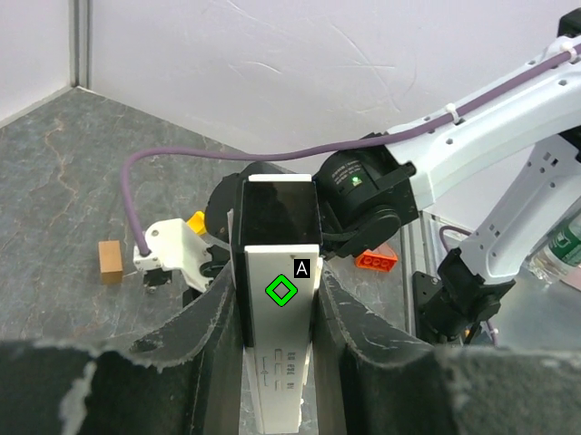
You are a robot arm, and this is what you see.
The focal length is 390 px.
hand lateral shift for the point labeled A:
Right by 0.1 cm.
